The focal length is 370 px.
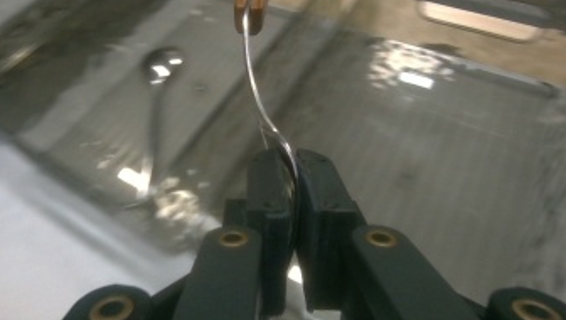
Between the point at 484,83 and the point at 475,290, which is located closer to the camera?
the point at 475,290

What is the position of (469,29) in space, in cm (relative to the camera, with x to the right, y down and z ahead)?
(14.4, -10.2, 29.4)

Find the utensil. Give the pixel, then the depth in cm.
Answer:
[255,7], 11.5 cm

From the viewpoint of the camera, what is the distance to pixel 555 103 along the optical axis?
0.291 metres

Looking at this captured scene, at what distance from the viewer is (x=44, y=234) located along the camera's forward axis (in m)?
0.243

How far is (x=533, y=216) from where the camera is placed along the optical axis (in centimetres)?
24.1

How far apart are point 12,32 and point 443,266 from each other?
0.453 metres

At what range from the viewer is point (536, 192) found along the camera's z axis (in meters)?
0.251

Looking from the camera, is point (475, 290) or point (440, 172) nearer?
point (475, 290)

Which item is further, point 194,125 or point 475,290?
point 194,125

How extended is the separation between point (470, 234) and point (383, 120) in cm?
10.0

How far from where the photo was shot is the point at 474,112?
290 mm

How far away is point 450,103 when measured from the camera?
29.5cm

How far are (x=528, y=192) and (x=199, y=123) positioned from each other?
9.28 inches

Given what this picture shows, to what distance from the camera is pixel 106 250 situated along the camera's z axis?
0.237m

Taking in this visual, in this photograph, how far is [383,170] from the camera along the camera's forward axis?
0.263 metres

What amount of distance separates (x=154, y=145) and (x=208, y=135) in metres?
0.043

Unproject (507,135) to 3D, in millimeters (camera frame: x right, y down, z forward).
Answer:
(162, -18, 277)
